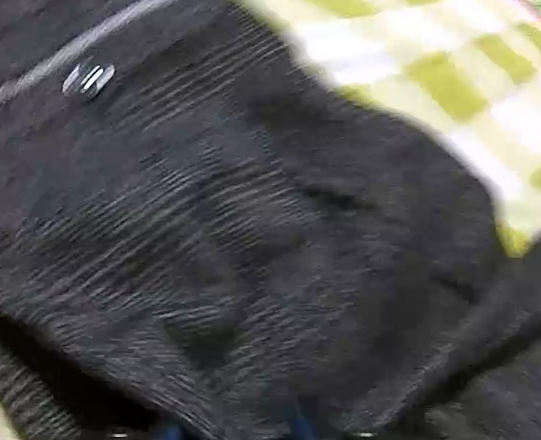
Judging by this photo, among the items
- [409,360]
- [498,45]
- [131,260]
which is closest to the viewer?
[131,260]

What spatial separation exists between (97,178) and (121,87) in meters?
0.046

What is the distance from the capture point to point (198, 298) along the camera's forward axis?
15.8 cm

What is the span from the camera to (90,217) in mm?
153

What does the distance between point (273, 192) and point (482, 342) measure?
0.096 meters

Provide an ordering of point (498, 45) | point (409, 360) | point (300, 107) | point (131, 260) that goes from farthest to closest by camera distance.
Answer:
point (498, 45), point (300, 107), point (409, 360), point (131, 260)

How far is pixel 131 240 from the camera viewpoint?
156mm

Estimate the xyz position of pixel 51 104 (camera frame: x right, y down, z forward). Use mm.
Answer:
(-78, -43, 185)

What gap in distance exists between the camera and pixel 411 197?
0.686ft

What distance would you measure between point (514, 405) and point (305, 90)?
0.491 feet

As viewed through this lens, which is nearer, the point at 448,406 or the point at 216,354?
the point at 216,354

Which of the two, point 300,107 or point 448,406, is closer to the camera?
point 448,406

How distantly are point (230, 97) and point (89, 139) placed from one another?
0.057 m

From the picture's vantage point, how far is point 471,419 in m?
0.184

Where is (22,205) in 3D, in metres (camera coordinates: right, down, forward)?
(-0.072, -0.006, 0.151)

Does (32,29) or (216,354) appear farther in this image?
(32,29)

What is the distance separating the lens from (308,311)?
6.92 inches

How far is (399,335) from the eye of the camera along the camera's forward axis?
0.185 metres

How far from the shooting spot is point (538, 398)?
0.649ft

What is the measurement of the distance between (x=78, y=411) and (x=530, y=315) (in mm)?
177

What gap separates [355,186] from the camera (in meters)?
0.205

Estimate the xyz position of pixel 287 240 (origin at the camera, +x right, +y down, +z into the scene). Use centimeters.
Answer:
(0.6, 0.7, 18.8)

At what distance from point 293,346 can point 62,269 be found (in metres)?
0.073
